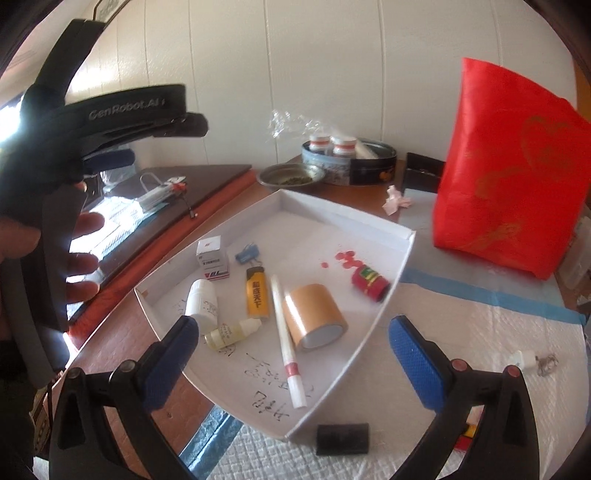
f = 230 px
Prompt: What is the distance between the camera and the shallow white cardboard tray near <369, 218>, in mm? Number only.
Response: 327

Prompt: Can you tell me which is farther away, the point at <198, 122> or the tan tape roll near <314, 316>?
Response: tan tape roll near <314, 316>

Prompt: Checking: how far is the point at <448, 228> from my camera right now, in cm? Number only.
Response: 28.6

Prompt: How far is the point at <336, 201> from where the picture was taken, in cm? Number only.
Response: 45.0

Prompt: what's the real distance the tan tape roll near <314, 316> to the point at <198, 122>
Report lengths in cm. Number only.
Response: 17.7

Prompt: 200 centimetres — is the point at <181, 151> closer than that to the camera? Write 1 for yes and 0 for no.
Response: 1

